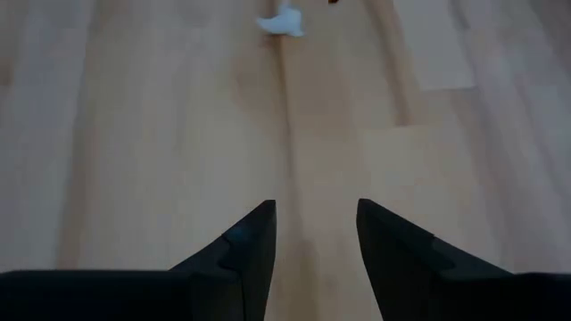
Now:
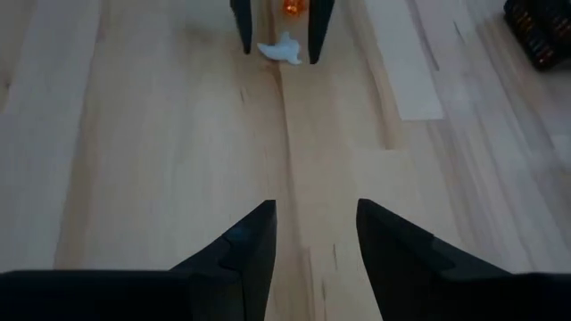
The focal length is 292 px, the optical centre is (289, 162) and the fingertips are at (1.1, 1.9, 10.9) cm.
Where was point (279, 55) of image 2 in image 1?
[280, 29]
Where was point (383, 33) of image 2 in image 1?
out of view
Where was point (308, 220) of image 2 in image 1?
[312, 213]
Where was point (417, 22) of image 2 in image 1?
out of view
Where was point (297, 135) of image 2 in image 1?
[301, 118]
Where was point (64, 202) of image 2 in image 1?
[61, 201]
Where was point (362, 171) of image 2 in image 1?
[374, 154]
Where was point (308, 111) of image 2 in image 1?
[312, 89]
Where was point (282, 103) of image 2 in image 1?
[283, 83]
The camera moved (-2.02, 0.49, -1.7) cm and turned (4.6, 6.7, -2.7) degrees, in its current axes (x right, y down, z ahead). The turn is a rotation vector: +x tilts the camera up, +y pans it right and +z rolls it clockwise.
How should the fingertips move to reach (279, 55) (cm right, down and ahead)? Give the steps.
Match in image 1: (280, 29)
Lens distortion: small
With the camera's turn undone = (280, 29) rotated by (-4.6, -6.7, 2.7) degrees = (252, 54)
Disparity in x = 252 - 279 = -27 px
Pixels from centre = 252 - 289 = -37 px
Depth = (focal length × move right - pixels from centre × move ahead) / disparity = (292 × (-2.02) - (-37) × (-1.7)) / (-27) = (-589.84 - 62.9) / (-27) = -652.74 / (-27) = 24.2 cm
Right of the camera = (x - centre x) × depth / focal length = (279 - 289) × 24.2 / 292 = -0.8 cm
Down from the camera = (y - centre y) × depth / focal length = (55 - 162) × 24.2 / 292 = -8.9 cm
From the fingertips = (right, down, depth) - fingertips = (-0.8, -8.9, 24.2) - (1.1, 1.9, 10.9) = (-1.9, -10.8, 13.3) cm
Would the fingertips close on that exact spot? no
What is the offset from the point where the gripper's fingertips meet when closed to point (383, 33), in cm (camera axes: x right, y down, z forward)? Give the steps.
Match in image 1: out of view, so can't triangulate
Estimated depth ≈ 26.8 cm
Right of the camera = (x - centre x) × depth / focal length = (383 - 289) × 26.8 / 292 = 8.6 cm
Down from the camera = (y - centre y) × depth / focal length = (33 - 162) × 26.8 / 292 = -11.8 cm
From the fingertips = (right, down, depth) - fingertips = (8.6, -11.8, 26.8) - (1.1, 1.9, 10.9) = (7.5, -13.7, 15.9) cm
Would the fingertips close on that exact spot? no
